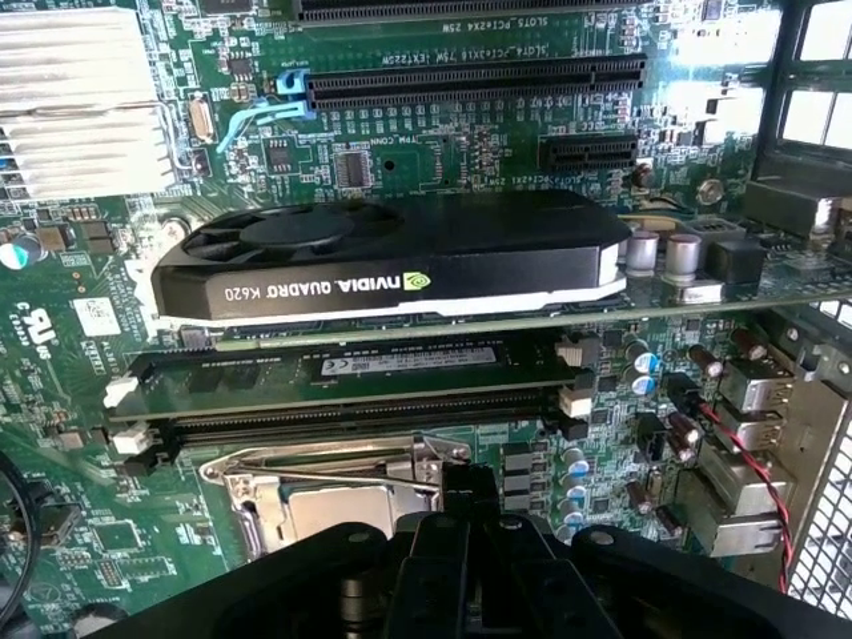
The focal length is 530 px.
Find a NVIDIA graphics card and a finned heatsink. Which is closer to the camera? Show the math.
NVIDIA graphics card: at (386, 260), depth ≈ 9.2 cm
Finned heatsink: at (80, 99), depth ≈ 13.2 cm
Depths: 9.2 < 13.2
Closer to the camera: NVIDIA graphics card
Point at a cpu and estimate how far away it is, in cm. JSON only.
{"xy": [334, 511], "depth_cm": 20.1}
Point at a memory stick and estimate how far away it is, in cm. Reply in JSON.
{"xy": [358, 361], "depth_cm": 16.4}
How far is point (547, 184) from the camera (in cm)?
15.9
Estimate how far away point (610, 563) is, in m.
0.09
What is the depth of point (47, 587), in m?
0.22
